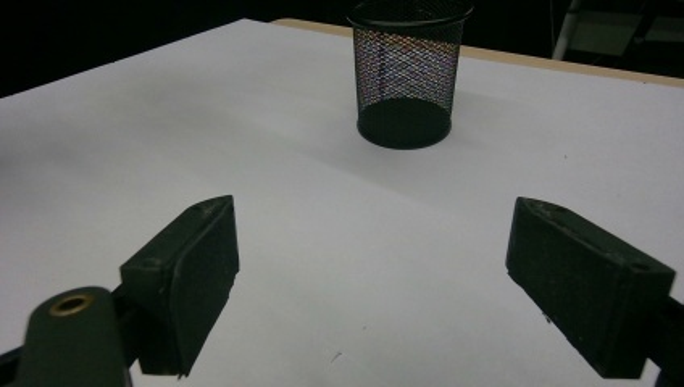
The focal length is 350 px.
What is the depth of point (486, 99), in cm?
34.2
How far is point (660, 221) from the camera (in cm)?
21.1
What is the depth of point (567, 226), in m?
0.07
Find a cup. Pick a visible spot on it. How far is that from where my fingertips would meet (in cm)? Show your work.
Where the fingertips would meet: at (368, 213), depth ≈ 11.2 cm
Cup: at (407, 29), depth ≈ 22.4 cm
Ahead = object depth − fingertip depth = 22.4 − 11.2 = 11.2 cm
Right of the fingertips ≈ 3.4 cm
Down from the fingertips ≈ -11.1 cm
Distance = √(ahead² + right² + down²) = √(11.2² + 3.4² + (-11.1)²) = 16.1 cm
